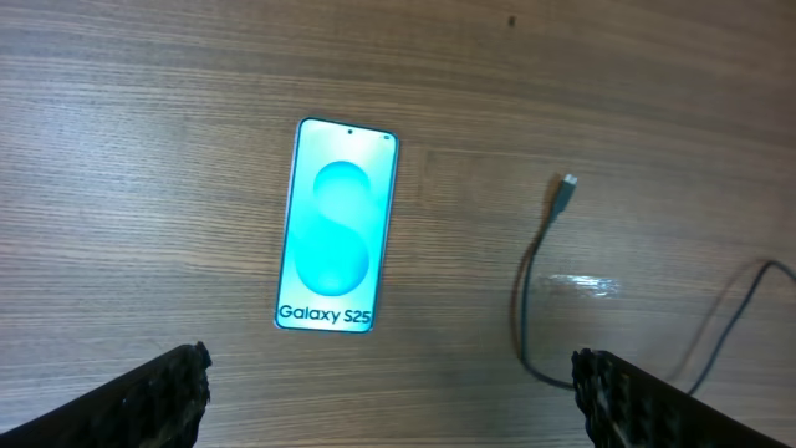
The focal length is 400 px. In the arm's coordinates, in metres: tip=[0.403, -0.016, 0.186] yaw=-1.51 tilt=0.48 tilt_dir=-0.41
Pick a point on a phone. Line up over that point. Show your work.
Phone: pixel (343, 153)
Where the gripper would land: (333, 263)
Error right in the picture: about 0.006 m
Error up in the picture: about 0.076 m
Picture right, in the arm's axes = (cos(yaw), sin(yaw)) = (cos(-1.51), sin(-1.51)) = (0.061, -0.998)
Picture up, in the arm's axes = (-sin(yaw), cos(yaw)) = (0.998, 0.061)
Move = error right * picture right + error up * picture up = 0.006 * (0.061, -0.998) + 0.076 * (0.998, 0.061) = (0.076, -0.001) m
Target = tip + move = (0.403, -0.016) + (0.076, -0.001) = (0.479, -0.017) m
Distance to move = sqrt(0.076^2 + (-0.001)^2) = 0.076 m
Lined up already (within 0.02 m)? 0.076 >= 0.02, so no
